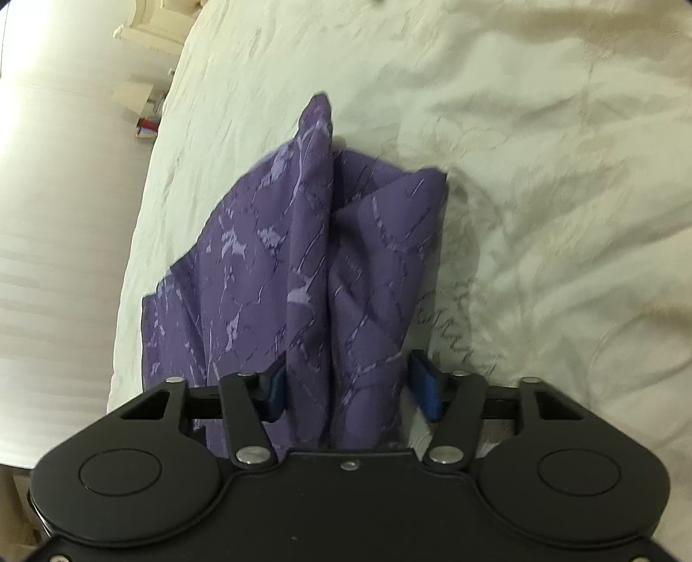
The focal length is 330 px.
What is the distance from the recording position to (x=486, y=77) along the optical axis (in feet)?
0.39

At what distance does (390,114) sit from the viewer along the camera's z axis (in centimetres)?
17.0

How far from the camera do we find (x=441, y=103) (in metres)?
0.14

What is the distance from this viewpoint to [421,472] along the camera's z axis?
0.05 m

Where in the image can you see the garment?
[313, 268]

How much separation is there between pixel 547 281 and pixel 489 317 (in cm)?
2.7

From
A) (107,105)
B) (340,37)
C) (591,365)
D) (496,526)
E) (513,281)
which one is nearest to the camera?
(496,526)

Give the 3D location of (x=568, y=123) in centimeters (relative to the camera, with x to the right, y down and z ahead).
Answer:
(8.4, -6.1, 9.3)

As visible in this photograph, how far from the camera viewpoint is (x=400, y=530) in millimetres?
39

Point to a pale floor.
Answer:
(54, 259)

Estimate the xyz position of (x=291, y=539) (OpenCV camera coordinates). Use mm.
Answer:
(-8, 39, 37)

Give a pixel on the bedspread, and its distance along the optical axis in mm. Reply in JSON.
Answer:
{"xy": [544, 171], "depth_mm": 102}

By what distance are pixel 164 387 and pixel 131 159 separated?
2110mm

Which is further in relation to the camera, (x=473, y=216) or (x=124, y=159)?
(x=124, y=159)

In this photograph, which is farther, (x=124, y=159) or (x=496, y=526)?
(x=124, y=159)

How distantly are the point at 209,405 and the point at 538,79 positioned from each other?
17.3cm

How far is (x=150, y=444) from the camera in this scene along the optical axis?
0.06 meters

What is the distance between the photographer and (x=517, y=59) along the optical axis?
106 mm

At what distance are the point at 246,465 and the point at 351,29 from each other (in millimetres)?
287

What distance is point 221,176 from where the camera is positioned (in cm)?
36.1
